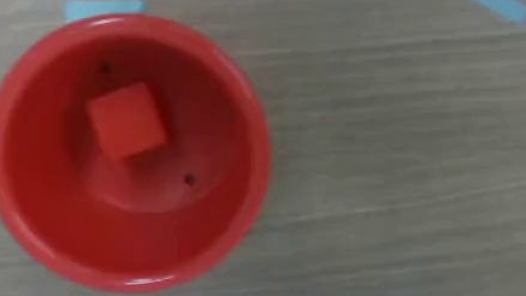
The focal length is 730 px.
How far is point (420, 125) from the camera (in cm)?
31.2
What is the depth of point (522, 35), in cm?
30.2
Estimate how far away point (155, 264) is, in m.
0.260
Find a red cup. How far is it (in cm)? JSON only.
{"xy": [126, 152], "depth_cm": 28.3}
